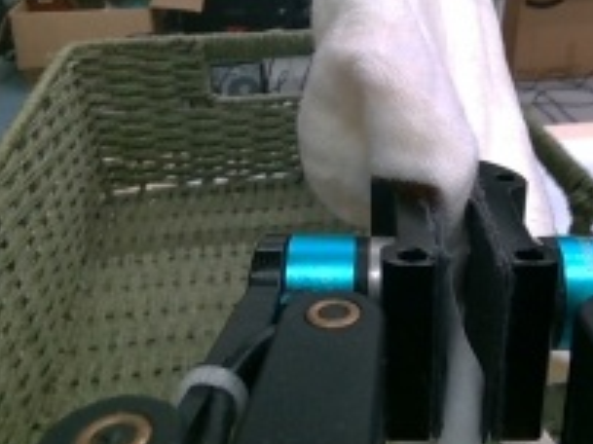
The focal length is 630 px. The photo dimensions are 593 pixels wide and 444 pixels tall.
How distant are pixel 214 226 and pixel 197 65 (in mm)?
113

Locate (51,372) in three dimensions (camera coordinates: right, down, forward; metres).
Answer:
(-0.119, 0.073, 0.333)

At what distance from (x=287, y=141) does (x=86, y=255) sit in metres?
0.161

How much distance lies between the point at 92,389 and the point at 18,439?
0.043 meters

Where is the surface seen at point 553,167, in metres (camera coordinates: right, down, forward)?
(0.120, -0.025, 0.281)

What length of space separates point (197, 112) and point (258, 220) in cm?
9.1

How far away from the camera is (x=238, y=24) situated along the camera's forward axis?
2748 millimetres

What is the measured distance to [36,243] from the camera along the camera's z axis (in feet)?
1.094

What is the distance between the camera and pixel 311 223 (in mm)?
447

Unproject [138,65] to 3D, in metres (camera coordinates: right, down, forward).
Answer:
(-0.106, -0.107, 0.442)

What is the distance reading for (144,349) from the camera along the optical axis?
351mm

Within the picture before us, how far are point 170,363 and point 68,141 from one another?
0.155 meters

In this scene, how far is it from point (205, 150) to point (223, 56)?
2.86 inches

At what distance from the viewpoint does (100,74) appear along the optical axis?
1.452 ft

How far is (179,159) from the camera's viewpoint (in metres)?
0.481

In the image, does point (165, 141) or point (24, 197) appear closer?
point (24, 197)

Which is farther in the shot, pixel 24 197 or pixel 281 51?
pixel 281 51

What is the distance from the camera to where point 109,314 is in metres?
0.377

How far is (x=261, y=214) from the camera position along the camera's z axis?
1.508 ft

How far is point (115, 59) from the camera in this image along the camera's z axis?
43.9 centimetres
